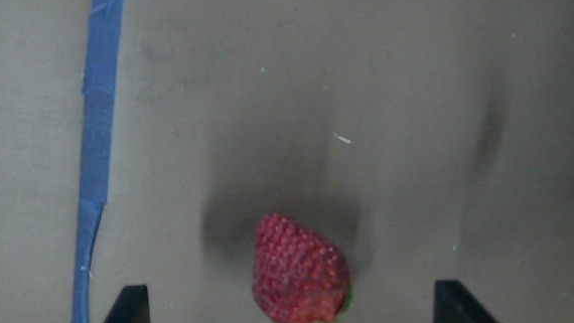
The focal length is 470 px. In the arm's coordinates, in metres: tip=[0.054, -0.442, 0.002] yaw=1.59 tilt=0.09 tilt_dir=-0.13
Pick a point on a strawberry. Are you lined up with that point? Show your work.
Strawberry: pixel (302, 279)
Where the gripper would land: (288, 293)
Error right in the image ≈ 0.003 m
Error up in the image ≈ 0.014 m
Image right, in the arm's axes = (cos(yaw), sin(yaw)) = (cos(1.59), sin(1.59)) = (-0.019, 1.000)
Image up, in the arm's axes = (-sin(yaw), cos(yaw)) = (-1.000, -0.019)
Move = error right × image right + error up × image up = 0.003 × (-0.019, 1.000) + 0.014 × (-1.000, -0.019) = (-0.014, 0.003) m
Goal = tip + move = (0.054, -0.442) + (-0.014, 0.003) = (0.040, -0.439) m
Length of the move = √((-0.014)² + 0.003²) = 0.014 m
Lined up (within 0.02 m)? 0.014 < 0.02, so yes
